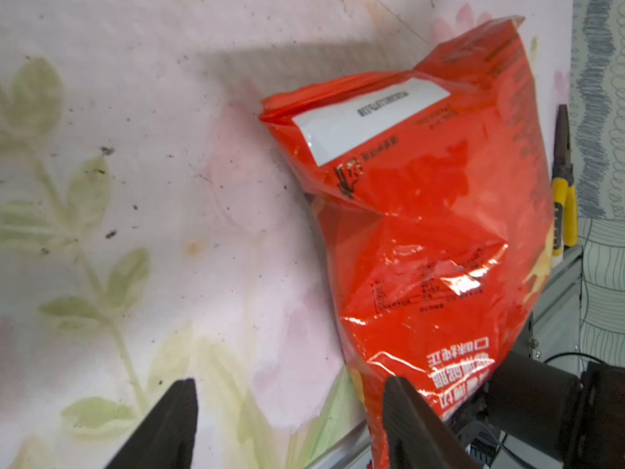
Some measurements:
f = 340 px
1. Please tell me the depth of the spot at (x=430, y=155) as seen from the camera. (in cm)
About 13.4 cm.
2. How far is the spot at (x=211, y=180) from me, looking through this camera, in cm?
Approximately 14.6 cm.
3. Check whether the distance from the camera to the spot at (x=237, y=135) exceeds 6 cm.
yep
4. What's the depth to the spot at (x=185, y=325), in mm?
About 148 mm from the camera.
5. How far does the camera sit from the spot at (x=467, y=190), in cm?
About 14.5 cm.
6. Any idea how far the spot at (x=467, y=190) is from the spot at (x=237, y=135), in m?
My estimate is 0.101 m.
